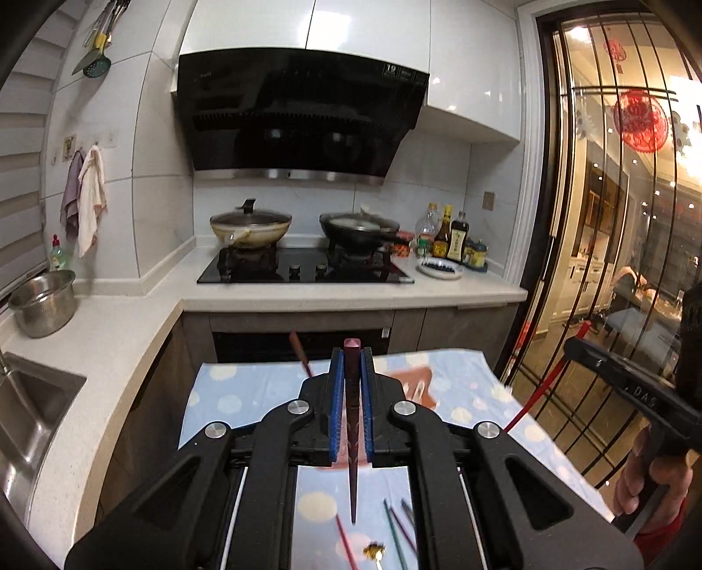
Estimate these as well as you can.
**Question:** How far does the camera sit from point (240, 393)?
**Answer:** 46.7 cm

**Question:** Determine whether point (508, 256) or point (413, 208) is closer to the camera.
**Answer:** Point (508, 256)

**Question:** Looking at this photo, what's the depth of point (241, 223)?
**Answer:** 86.1 cm

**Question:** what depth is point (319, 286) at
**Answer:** 86.4 cm

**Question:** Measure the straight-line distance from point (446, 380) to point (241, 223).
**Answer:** 79.4 cm

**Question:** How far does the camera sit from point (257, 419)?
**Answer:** 42.0 cm

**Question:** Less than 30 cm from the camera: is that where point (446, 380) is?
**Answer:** No

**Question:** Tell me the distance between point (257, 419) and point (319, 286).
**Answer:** 50.7 cm

